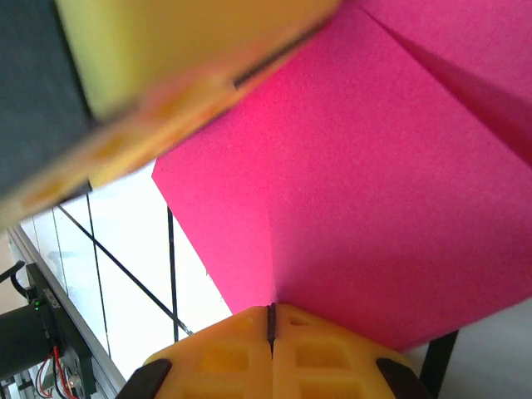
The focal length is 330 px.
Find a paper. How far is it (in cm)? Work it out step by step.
Pixel: (375, 208)
Edge pixels: (257, 89), (456, 327)
Size in pixels = √((456 - 257)² + (327 - 89)²) = 310 px
Actual size ≈ 6.4 cm
Distance from the camera = focal length × actual size / size in pixels = 330 × 6.4 / 310 = 6.8 cm
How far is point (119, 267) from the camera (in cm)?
18.8
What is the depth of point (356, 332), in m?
0.074
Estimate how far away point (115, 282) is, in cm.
19.8
